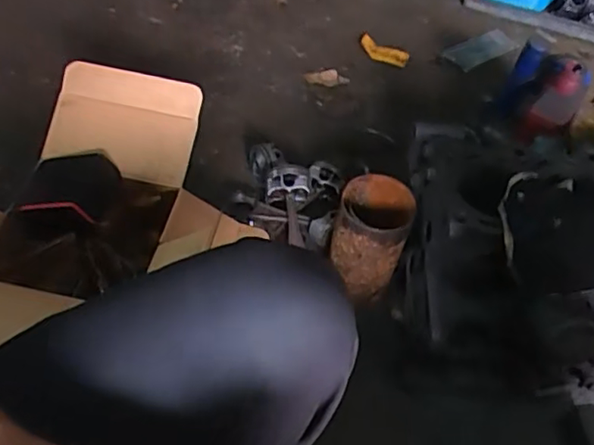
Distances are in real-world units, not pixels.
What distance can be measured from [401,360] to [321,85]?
61.5 centimetres

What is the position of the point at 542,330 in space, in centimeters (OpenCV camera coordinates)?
(27.1, 11.9, 66.1)

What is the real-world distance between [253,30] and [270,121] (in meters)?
0.27

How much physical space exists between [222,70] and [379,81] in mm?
318

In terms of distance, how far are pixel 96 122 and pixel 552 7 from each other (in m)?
1.06

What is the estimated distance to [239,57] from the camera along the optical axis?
4.039ft

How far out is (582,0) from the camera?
132.1 cm

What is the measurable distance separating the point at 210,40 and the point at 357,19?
34.1cm

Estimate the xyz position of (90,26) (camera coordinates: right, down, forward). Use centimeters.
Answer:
(-44.7, -42.6, 130.0)

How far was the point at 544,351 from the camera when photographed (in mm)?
672

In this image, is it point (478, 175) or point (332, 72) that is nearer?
point (478, 175)

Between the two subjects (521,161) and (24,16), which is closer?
(521,161)

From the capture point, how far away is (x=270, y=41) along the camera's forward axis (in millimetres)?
1251

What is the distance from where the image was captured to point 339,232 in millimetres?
773

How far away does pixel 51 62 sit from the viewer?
46.90 inches

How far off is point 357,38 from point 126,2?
53.8cm

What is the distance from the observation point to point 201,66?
4.047 feet

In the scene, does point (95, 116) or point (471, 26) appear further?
point (471, 26)

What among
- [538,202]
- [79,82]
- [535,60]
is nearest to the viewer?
[538,202]

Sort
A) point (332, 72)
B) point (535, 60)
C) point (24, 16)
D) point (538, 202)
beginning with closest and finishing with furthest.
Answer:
point (538, 202) → point (535, 60) → point (332, 72) → point (24, 16)

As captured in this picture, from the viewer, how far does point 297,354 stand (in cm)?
35.4

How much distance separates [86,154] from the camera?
2.645 ft

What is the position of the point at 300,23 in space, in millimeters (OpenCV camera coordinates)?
(7, -411, 1243)
